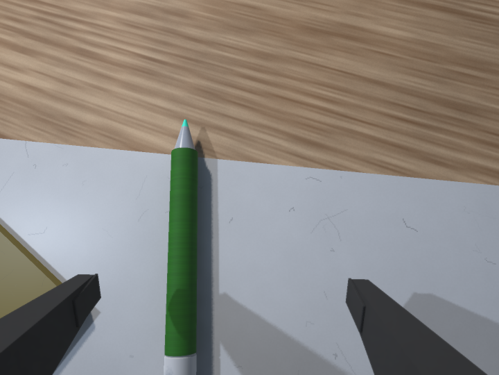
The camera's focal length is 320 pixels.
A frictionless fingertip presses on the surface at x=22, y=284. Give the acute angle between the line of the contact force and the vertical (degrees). 0 deg.
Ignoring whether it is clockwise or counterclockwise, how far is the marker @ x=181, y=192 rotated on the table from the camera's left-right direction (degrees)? 88 deg.
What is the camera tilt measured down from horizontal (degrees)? 72 deg.
